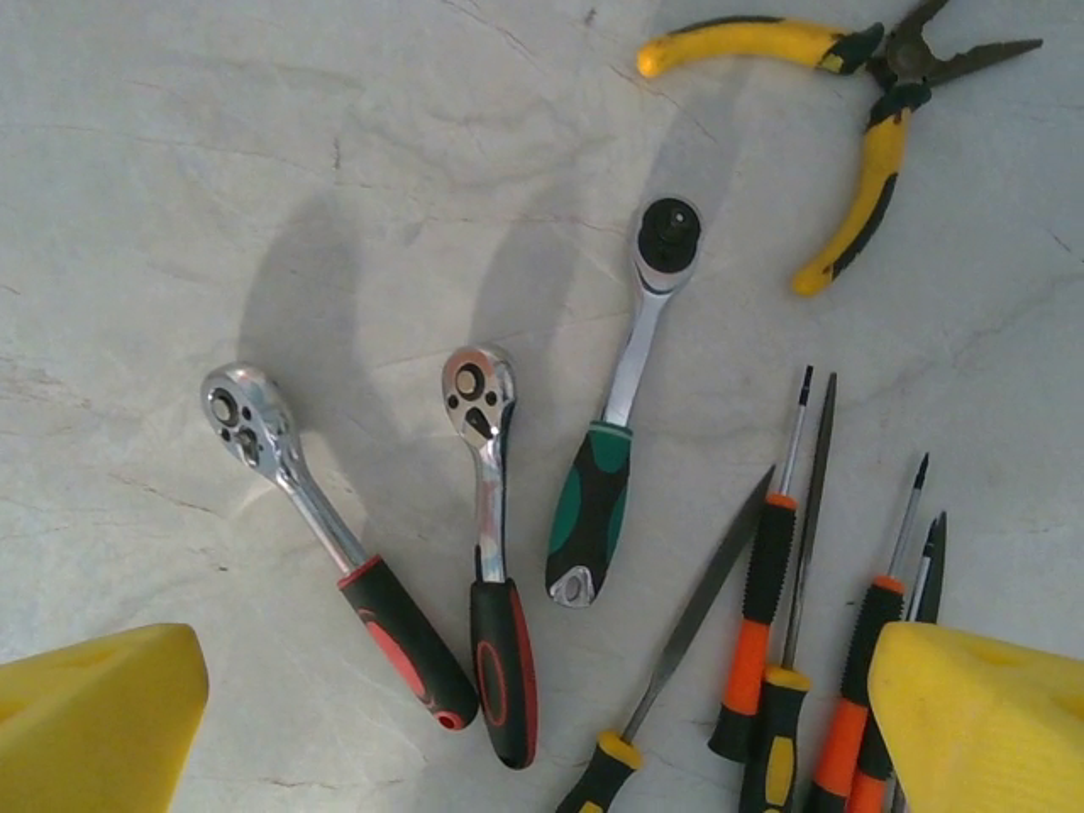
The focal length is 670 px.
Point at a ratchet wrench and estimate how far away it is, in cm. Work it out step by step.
Location: (246, 407)
Edge pixels: (220, 368), (455, 728)
Size in the image = √((455 - 220)² + (728 - 368)²) = 430 px
True size ≈ 14.7 cm
Depth = focal length × true size / size in the image = 670 × 14.7 / 430 = 22.9 cm
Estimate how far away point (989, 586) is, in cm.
25.4
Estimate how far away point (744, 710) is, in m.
0.235
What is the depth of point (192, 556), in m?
0.241
